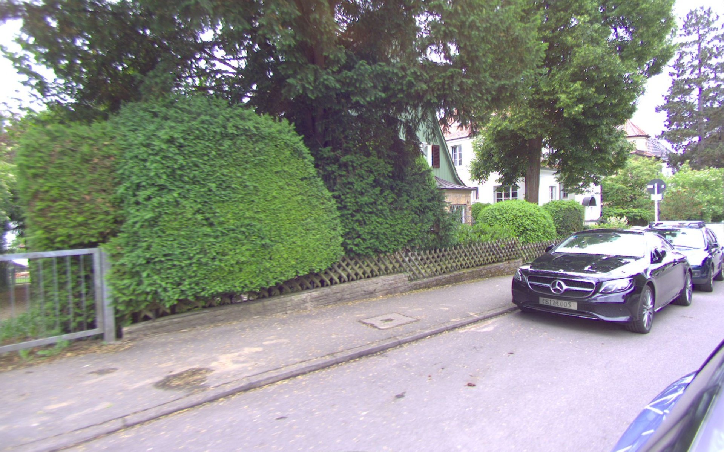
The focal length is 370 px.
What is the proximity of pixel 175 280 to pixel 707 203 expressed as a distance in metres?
38.1

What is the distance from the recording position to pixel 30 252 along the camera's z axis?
13.4ft

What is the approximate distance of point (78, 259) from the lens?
187 inches

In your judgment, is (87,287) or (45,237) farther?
(87,287)

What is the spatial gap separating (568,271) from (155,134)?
5.83 m

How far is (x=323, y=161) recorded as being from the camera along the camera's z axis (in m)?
6.89

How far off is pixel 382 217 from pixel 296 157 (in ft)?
7.33

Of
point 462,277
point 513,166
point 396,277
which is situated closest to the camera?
point 396,277

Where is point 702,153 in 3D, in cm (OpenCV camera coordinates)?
(3441, -652, 3730)

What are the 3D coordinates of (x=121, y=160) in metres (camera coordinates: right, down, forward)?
(-2.86, -0.72, 4.55)

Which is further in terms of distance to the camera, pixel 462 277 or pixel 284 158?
pixel 462 277

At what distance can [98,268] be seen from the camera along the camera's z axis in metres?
4.50

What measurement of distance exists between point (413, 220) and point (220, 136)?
4.31 m

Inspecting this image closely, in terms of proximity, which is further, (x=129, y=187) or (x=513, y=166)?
(x=513, y=166)

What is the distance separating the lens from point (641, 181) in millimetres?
33153

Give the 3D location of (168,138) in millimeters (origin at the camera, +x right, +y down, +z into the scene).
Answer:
(-2336, -991, 4634)

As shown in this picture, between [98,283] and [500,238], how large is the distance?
9.54 m

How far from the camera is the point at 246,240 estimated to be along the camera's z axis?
5.29m

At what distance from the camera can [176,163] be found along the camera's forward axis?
15.3 ft

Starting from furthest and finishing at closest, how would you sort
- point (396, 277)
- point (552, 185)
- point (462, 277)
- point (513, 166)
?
point (552, 185) → point (513, 166) → point (462, 277) → point (396, 277)

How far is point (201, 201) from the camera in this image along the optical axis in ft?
16.0

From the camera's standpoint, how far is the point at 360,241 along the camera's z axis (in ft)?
22.3

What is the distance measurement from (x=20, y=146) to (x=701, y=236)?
1429 centimetres
